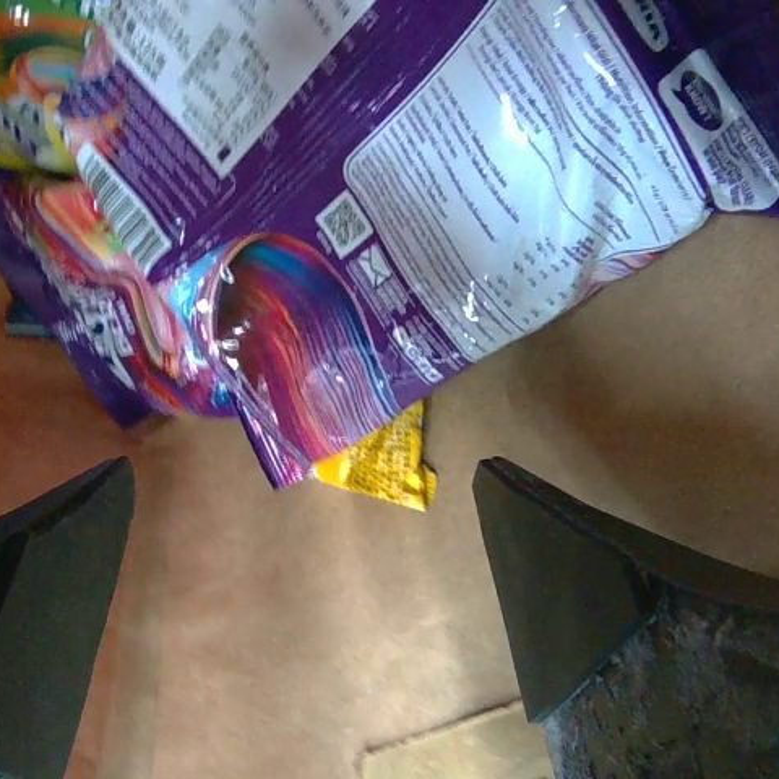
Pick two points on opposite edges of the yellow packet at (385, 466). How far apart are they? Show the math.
Actual size: about 2.6 cm
Opposite edges: (367, 436), (411, 508)
Size in pixels = sqrt((411 - 367)^2 + (508 - 436)^2) = 84 px
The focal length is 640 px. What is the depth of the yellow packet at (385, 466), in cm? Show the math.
Depth = focal length * actual size / size in pixels = 640 * 2.6 / 84 = 19.8 cm
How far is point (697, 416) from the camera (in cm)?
12.9
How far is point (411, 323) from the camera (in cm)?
16.8
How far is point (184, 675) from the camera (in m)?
0.31
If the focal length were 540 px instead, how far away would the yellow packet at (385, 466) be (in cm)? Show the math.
Depth = focal length * actual size / size in pixels = 540 * 2.6 / 84 = 16.7 cm
